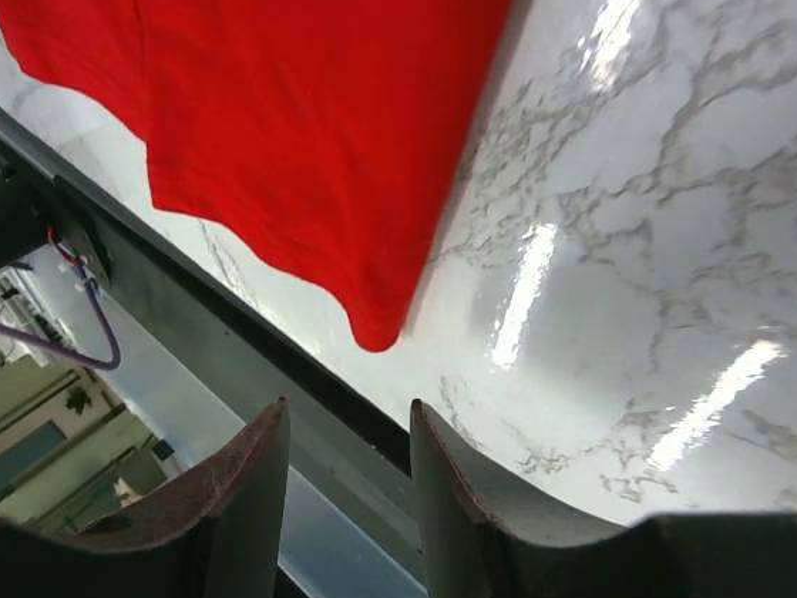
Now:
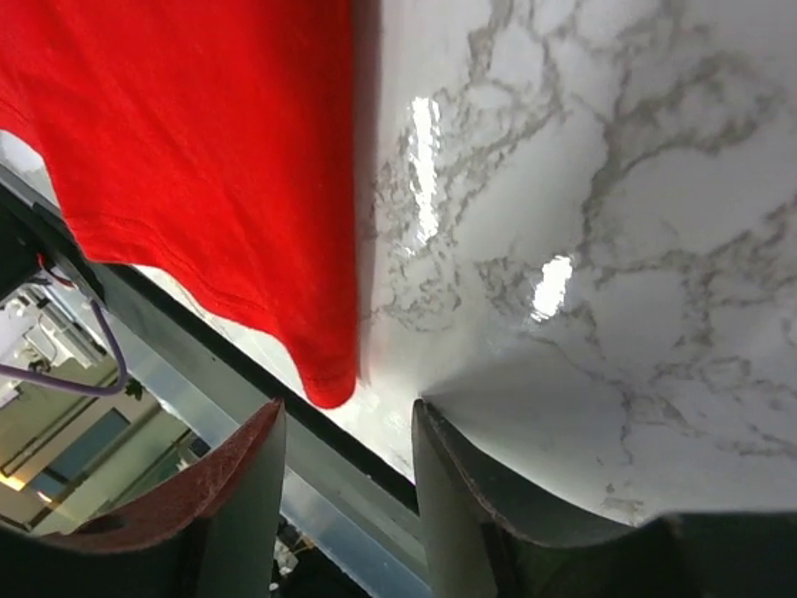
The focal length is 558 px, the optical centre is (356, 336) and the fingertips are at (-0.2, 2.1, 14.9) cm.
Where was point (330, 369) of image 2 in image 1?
[390, 308]
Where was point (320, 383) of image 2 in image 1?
[375, 323]
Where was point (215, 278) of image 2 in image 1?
[287, 227]
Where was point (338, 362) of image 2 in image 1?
[399, 302]
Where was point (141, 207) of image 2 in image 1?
[224, 161]
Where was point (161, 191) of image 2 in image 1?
[253, 145]
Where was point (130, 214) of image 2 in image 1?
[210, 168]
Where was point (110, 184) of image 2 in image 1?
[201, 136]
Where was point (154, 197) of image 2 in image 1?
[242, 151]
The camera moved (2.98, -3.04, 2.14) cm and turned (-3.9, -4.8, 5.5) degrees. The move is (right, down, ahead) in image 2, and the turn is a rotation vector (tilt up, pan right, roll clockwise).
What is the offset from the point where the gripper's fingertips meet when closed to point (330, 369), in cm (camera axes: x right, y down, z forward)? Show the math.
In image 1: (390, 308)
Lens distortion: small
Corrected for the turn = (390, 308) rotated by (3.9, 4.8, -5.5) degrees = (433, 264)
Disparity in y = 264 - 369 = -105 px
Pixels from centre = 264 - 336 = -72 px
Depth = (focal length * move down - pixels from centre * move ahead) / disparity = (558 * (-3.04) - (-72) * 2.14) / (-105) = (-1696.32 - (-154.08)) / (-105) = -1542.24 / (-105) = 14.7 cm
Right of the camera = (x - centre x) * depth / focal length = (330 - 356) * 14.7 / 558 = -0.7 cm
Down from the camera = (y - centre y) * depth / focal length = (369 - 336) * 14.7 / 558 = 0.9 cm
From the fingertips = (right, down, depth) - fingertips = (-0.7, 0.9, 14.7) - (-0.2, 2.1, 14.9) = (-0.5, -1.2, -0.2) cm
Is that point where the fingertips would close? maybe
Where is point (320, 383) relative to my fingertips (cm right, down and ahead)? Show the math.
In image 1: (375, 323)
Lens distortion: small
Corrected for the turn = (375, 323) rotated by (3.9, 4.8, -5.5) degrees = (419, 281)
Disparity in y = 281 - 383 = -102 px
Pixels from centre = 281 - 336 = -55 px
Depth = (focal length * move down - pixels from centre * move ahead) / disparity = (558 * (-3.04) - (-55) * 2.14) / (-102) = (-1696.32 - (-117.7)) / (-102) = -1578.62 / (-102) = 15.5 cm
Right of the camera = (x - centre x) * depth / focal length = (320 - 356) * 15.5 / 558 = -1.0 cm
Down from the camera = (y - centre y) * depth / focal length = (383 - 336) * 15.5 / 558 = 1.3 cm
From the fingertips = (right, down, depth) - fingertips = (-1.0, 1.3, 15.5) - (-0.2, 2.1, 14.9) = (-0.8, -0.8, 0.6) cm
Is that point where the fingertips would close? maybe
